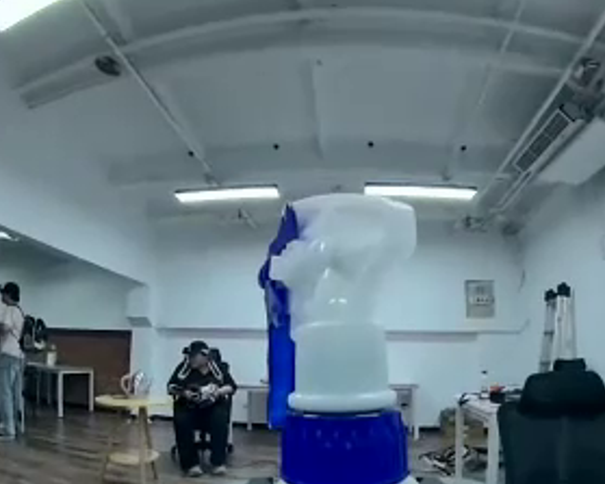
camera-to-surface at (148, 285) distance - 4.75 meters
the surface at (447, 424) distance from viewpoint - 3.43 meters
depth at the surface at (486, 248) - 4.35 meters
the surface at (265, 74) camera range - 2.91 meters
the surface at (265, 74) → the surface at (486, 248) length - 3.65 meters
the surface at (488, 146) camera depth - 3.33 meters
